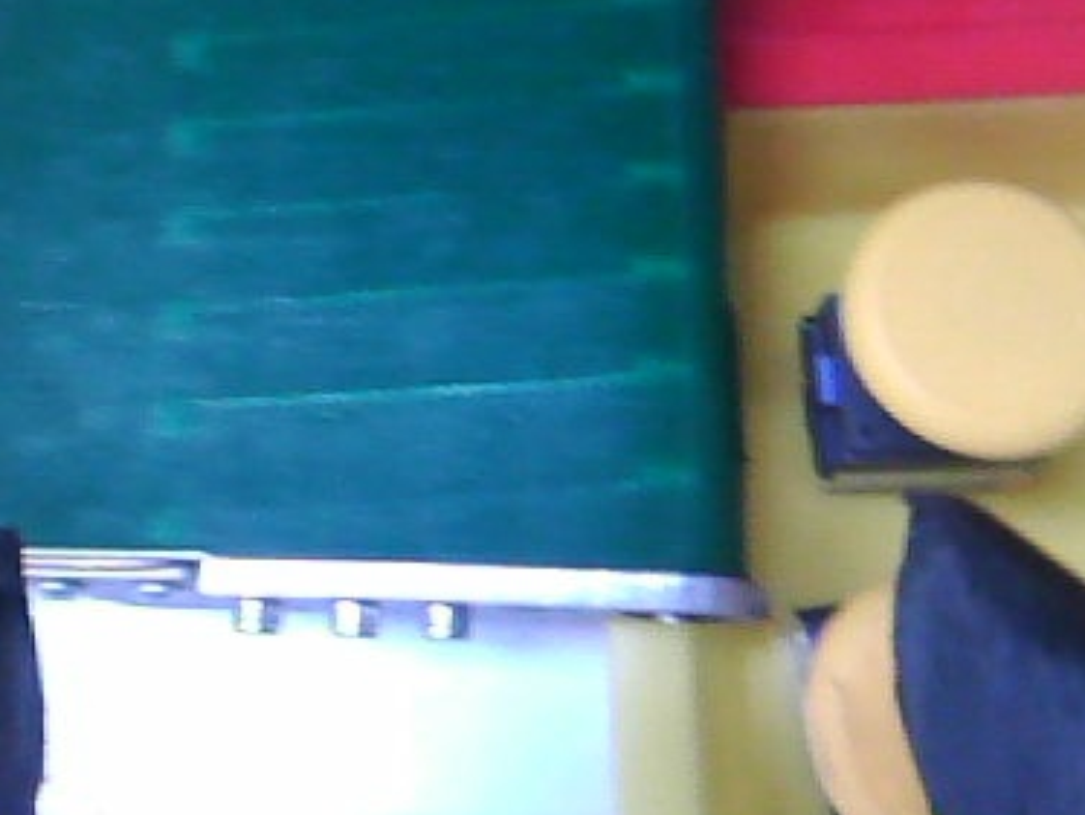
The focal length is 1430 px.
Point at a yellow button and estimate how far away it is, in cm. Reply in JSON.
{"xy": [987, 323], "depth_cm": 19.5}
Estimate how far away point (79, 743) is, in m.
0.27
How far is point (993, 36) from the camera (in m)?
0.26
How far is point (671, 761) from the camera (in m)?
0.23
